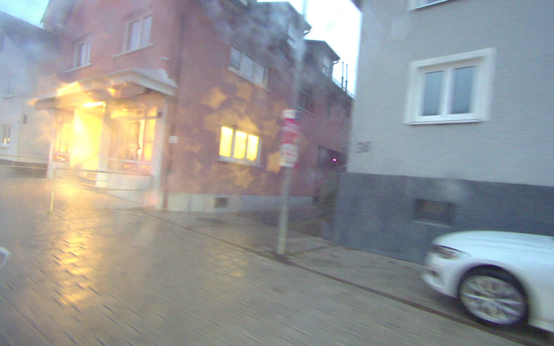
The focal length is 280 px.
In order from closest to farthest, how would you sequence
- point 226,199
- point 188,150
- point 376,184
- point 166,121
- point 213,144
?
point 376,184, point 166,121, point 188,150, point 213,144, point 226,199

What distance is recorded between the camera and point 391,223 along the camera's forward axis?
597cm

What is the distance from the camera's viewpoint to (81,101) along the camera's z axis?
9826 mm

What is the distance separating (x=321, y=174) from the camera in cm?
1948

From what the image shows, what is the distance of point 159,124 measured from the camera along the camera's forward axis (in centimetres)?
841

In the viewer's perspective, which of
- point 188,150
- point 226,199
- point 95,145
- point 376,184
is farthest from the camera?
point 95,145

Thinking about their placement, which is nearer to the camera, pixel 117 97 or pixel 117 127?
pixel 117 97

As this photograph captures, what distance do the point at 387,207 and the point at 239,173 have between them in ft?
21.1

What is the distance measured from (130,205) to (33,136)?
12.1 metres

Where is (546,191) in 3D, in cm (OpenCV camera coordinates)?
(421, 16, 446)

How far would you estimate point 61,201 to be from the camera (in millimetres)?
7729

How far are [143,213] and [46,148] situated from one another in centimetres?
1351

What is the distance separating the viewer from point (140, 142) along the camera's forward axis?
29.2 ft

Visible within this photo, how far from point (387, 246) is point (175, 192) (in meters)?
6.24

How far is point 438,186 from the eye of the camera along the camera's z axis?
5470mm

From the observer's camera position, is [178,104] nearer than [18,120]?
Yes

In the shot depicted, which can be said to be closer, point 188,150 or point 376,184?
point 376,184

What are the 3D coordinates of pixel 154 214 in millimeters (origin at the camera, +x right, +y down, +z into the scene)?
(-3521, 936, 8084)

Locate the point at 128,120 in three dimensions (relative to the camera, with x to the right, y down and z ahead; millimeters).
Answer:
(-4937, -1916, 9413)

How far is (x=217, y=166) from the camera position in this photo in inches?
401

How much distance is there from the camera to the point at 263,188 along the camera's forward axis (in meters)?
12.5

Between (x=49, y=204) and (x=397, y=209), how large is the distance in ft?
27.7

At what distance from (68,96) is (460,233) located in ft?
40.8
